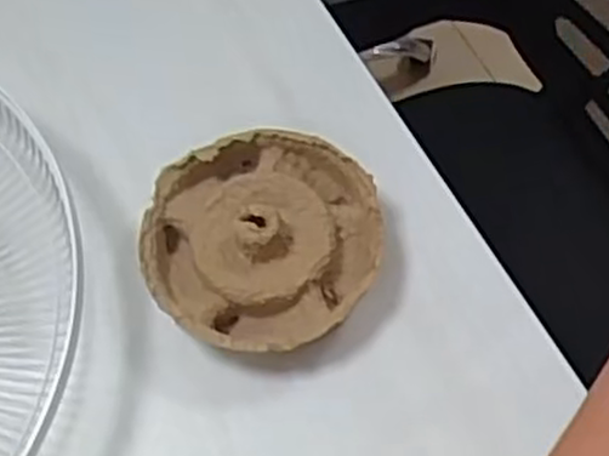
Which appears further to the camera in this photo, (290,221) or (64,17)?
(64,17)

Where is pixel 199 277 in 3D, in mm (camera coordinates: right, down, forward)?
(-70, 33, 605)

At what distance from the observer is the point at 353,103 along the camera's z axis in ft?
2.351

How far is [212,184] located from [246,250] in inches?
2.92

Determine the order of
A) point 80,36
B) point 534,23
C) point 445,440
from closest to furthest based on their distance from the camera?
point 445,440, point 80,36, point 534,23

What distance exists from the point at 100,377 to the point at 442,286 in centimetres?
24.4

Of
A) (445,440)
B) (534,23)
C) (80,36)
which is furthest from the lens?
(534,23)

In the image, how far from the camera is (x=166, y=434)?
1.929ft

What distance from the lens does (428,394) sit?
1.961ft

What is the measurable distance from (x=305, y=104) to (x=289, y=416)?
26.5 cm

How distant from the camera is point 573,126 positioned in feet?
2.754

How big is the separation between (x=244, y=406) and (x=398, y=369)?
4.20 inches

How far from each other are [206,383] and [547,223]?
0.422 meters

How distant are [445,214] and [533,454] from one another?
189mm

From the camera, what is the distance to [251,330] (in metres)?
0.603

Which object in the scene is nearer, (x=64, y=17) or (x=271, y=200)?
(x=271, y=200)

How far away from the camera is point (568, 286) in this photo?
2.914ft

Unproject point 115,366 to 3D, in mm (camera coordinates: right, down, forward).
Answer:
(-127, 94, 612)

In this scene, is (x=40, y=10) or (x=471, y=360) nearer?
(x=471, y=360)

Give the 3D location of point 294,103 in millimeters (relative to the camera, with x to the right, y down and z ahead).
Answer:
(-8, -102, 733)

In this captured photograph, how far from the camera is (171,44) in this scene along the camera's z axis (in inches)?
29.11

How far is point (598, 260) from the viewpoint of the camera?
2.885 ft

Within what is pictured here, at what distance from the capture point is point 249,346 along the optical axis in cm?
57.9
